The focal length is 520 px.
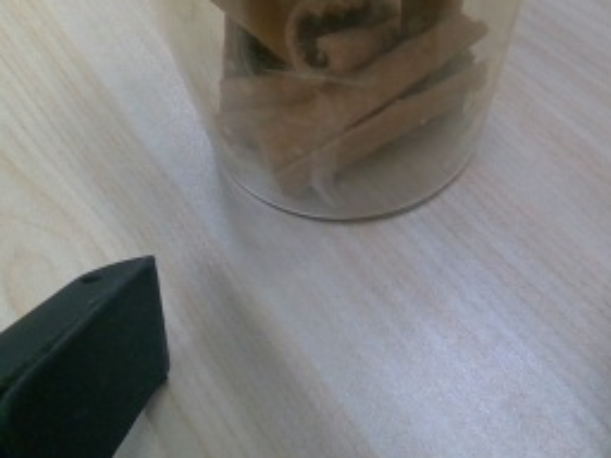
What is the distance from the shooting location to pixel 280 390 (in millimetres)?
95

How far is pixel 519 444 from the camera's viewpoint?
0.085 metres

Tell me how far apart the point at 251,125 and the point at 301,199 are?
0.063 feet

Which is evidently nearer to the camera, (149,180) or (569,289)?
(569,289)

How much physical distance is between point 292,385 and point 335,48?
0.059 metres

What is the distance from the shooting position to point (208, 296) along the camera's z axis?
0.347 ft

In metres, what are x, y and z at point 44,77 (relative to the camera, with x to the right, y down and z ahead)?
(-0.065, -0.038, 0.140)

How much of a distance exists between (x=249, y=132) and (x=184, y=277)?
0.106 feet

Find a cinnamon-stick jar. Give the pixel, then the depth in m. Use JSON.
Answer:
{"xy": [366, 89], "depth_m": 0.086}

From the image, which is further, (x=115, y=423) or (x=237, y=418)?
(x=237, y=418)

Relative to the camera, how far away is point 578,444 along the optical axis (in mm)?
84

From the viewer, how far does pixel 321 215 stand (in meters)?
0.111

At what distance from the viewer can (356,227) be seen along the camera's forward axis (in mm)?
109

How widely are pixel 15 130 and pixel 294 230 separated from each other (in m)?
0.073

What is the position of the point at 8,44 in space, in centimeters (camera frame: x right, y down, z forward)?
(-7.7, -4.8, 14.7)

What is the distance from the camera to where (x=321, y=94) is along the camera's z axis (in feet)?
0.285

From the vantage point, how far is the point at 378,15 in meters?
0.076

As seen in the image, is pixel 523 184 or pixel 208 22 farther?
pixel 523 184
